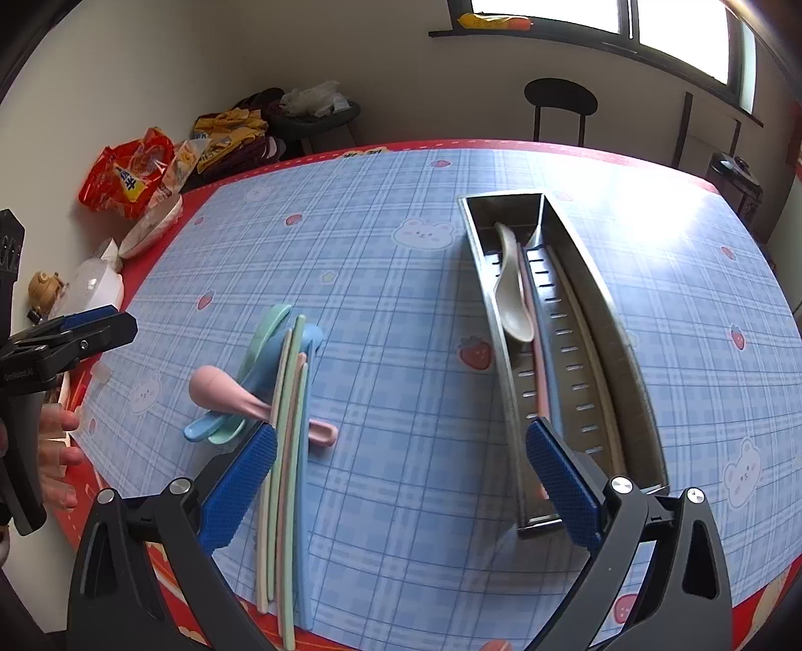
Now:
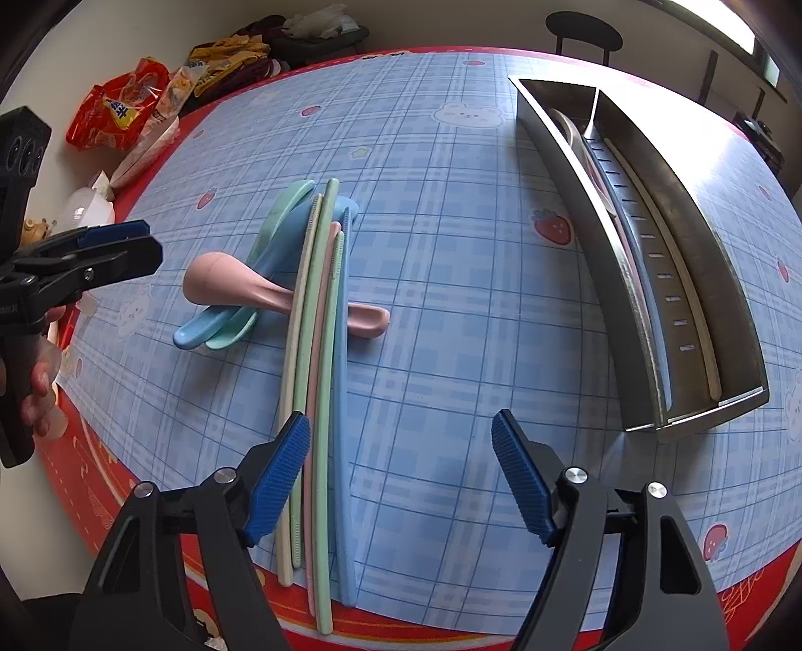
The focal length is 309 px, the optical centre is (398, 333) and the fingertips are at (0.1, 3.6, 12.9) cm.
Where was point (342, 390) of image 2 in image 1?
[303, 481]
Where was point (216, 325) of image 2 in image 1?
[216, 425]
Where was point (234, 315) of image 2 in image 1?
[228, 419]
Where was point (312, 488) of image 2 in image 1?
[282, 545]
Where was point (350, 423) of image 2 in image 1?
[308, 504]
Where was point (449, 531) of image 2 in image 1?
[376, 583]
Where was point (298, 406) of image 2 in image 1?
[274, 488]
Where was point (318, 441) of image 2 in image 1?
[286, 513]
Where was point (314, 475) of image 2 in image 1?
[283, 537]
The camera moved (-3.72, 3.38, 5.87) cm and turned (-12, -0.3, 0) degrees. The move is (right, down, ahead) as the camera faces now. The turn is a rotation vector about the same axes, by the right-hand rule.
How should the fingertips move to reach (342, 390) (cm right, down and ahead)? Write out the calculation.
Match in image 1: (303, 481)
Lens distortion: too large to triangulate
Depth ≈ 14.5 cm
Right of the camera = (x - centre x) · depth / focal length = (342 - 398) · 14.5 / 309 = -2.6 cm
Down from the camera = (y - centre y) · depth / focal length = (390 - 333) · 14.5 / 309 = 2.7 cm
Offset = (right, down, depth) - fingertips = (-2.6, 2.7, 14.5) - (0.1, 3.6, 12.9) = (-2.7, -0.9, 1.6) cm
Would closing now pinch that exact spot? no
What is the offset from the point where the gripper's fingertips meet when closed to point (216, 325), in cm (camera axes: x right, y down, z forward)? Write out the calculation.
Match in image 1: (216, 425)
Lens distortion: too large to triangulate
Depth ≈ 16.0 cm
Right of the camera ≈ -10.8 cm
Down from the camera ≈ -0.5 cm
Offset = (right, down, depth) - fingertips = (-10.8, -0.5, 16.0) - (0.1, 3.6, 12.9) = (-10.9, -4.1, 3.1) cm
Would closing now pinch that exact spot? no
